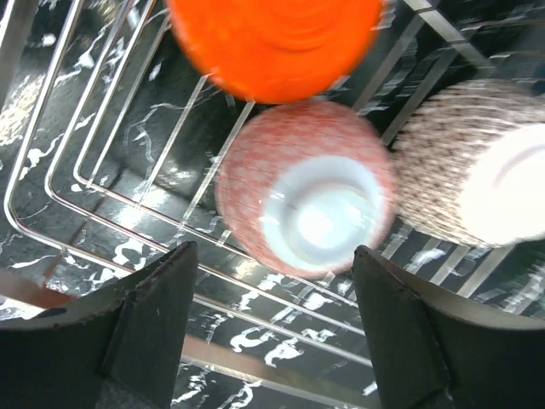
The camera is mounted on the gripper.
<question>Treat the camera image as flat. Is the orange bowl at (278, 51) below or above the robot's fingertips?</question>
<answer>above</answer>
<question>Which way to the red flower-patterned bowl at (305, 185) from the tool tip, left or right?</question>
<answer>right</answer>
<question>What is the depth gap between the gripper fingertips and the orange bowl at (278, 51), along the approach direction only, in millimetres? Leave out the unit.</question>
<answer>63</answer>
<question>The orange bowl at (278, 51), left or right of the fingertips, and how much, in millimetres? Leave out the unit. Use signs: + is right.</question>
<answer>3</answer>
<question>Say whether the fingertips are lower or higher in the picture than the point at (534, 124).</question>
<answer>lower</answer>
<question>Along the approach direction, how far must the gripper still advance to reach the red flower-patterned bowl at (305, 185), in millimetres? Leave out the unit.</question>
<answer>36</answer>
